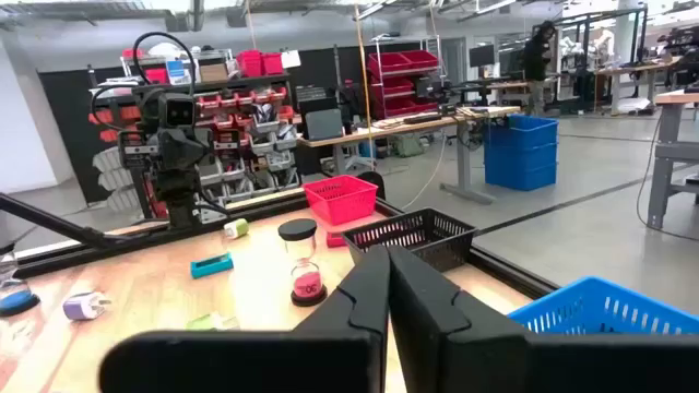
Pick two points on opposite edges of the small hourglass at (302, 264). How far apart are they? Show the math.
Actual span ≈ 10.5 cm
Edges: (296, 219), (309, 306)
Span in the image = √((309 − 296)² + (306 − 219)²) = 88 px
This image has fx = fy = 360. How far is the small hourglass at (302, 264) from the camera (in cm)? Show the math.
Distance = focal length × actual span / span in the image = 360 × 10.5 / 88 = 43.0 cm
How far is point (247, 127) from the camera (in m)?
2.13
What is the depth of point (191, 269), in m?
0.53
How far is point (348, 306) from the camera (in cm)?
6.7
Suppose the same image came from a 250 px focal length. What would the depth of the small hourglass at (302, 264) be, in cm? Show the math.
Distance = focal length × actual span / span in the image = 250 × 10.5 / 88 = 29.8 cm
